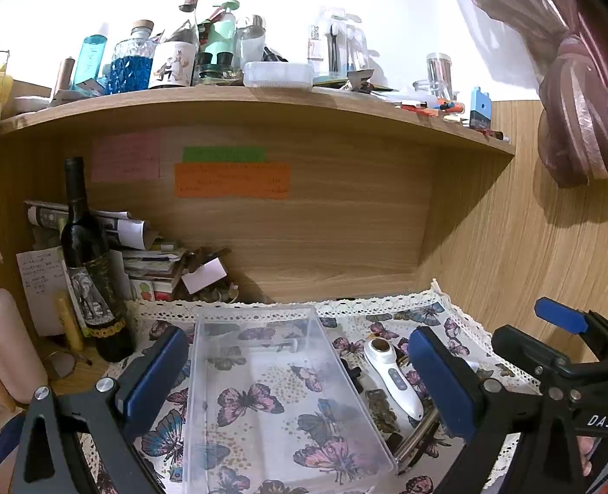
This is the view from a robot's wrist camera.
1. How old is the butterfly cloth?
Can't tell from the photo.
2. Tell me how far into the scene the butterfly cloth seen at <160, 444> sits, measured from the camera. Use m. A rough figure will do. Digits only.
0.19
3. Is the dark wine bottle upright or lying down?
It is standing upright.
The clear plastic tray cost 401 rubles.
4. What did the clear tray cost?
401 rubles.
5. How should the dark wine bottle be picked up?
Grip it firmly around the body and keep it upright, as glass can break.
